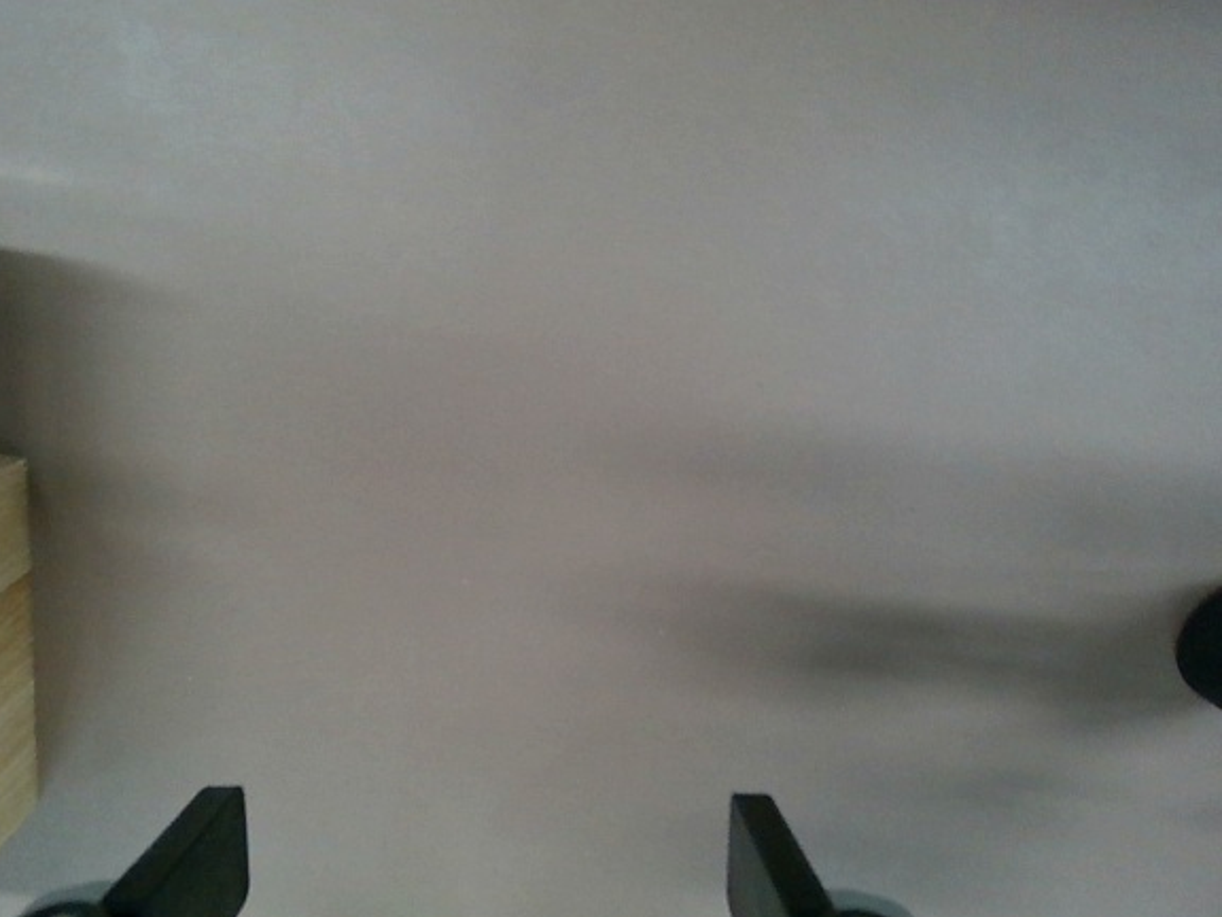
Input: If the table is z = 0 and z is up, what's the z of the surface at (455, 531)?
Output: Approx. 0.0 cm.
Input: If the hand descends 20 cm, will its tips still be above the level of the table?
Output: Yes.
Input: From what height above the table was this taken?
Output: Approx. 48.5 cm.
